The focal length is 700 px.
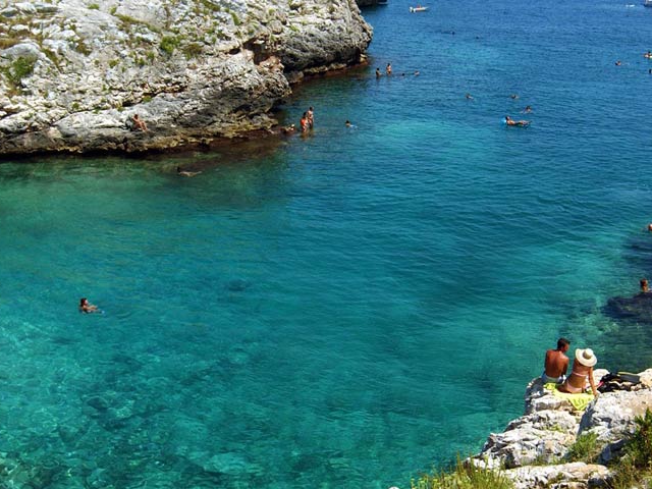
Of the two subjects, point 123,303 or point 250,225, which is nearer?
point 123,303

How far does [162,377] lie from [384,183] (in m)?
22.7

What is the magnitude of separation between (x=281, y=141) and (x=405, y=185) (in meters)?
11.4

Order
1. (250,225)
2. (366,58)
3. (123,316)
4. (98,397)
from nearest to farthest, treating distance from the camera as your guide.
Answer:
(98,397)
(123,316)
(250,225)
(366,58)

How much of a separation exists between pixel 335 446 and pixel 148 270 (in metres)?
14.7

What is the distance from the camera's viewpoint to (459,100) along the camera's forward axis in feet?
203

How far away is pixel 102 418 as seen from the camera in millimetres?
23683

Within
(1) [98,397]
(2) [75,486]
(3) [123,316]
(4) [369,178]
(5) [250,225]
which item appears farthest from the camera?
(4) [369,178]

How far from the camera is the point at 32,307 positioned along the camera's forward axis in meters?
30.1

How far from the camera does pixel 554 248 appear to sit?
1442 inches

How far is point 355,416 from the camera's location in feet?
79.1

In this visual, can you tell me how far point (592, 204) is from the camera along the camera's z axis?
41821mm

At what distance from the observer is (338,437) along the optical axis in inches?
908

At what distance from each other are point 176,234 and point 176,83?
15098 mm

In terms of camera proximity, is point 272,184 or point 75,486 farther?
point 272,184

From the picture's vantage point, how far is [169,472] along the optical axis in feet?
70.4

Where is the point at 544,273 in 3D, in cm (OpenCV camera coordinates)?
(1062, 141, 3411)

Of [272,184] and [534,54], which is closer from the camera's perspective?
[272,184]

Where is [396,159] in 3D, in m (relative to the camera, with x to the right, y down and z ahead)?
(4.88, -5.87, 48.43)

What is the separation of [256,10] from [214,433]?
1585 inches

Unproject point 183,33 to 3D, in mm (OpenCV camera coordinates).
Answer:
(-9969, -14829, 49264)

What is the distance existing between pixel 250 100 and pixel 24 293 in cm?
2493

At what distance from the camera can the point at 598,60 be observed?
77.0 m
